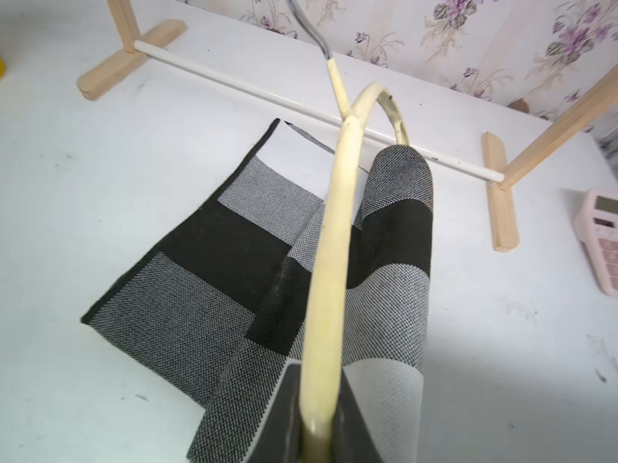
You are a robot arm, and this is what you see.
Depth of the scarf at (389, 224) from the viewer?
230 millimeters
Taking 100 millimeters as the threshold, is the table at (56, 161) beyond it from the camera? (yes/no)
yes
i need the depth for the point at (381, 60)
542 millimeters
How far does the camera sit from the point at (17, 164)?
285 millimeters
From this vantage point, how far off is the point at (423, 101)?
483 millimeters
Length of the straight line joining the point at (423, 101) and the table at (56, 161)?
556 millimeters
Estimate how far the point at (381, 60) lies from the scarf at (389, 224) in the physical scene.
460 millimeters
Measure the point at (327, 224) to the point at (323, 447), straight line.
61 millimeters
